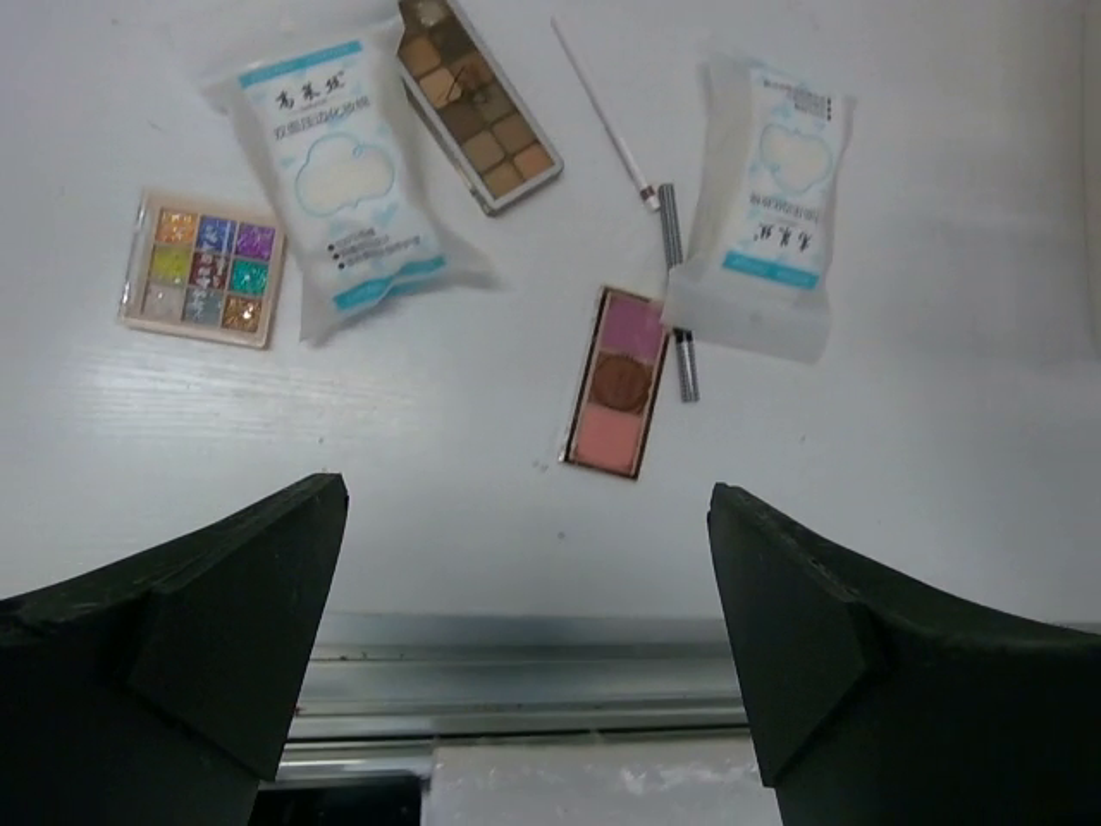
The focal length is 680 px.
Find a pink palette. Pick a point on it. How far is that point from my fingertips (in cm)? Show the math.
Where the fingertips would meet: pixel (522, 495), depth ≈ 14.9 cm
Pink palette: pixel (620, 382), depth ≈ 38.5 cm
Ahead = object depth − fingertip depth = 38.5 − 14.9 = 23.6 cm
Right of the fingertips ≈ 4.6 cm
Down from the fingertips ≈ -3.7 cm
Total distance = √(ahead² + right² + down²) = √(23.6² + 4.6² + (-3.7)²) = 24.3 cm
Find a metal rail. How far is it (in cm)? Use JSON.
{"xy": [516, 687], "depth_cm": 37.3}
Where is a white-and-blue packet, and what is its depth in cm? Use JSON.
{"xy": [336, 172], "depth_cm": 31.8}
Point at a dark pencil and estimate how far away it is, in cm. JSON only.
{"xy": [671, 226], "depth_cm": 39.8}
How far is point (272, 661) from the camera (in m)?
0.114
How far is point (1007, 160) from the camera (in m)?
0.460
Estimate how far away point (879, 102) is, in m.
0.440
